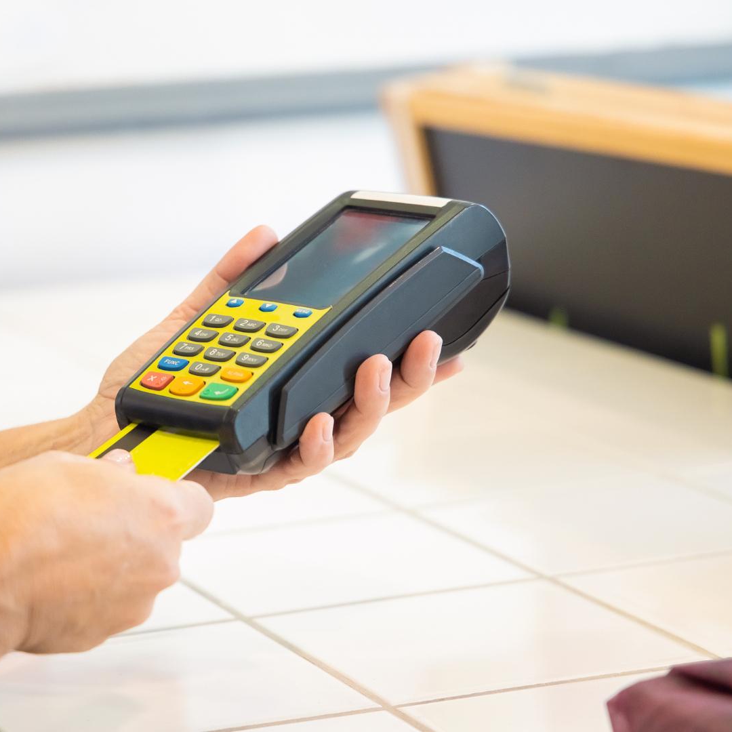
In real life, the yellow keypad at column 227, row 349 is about 3.3 inches long.
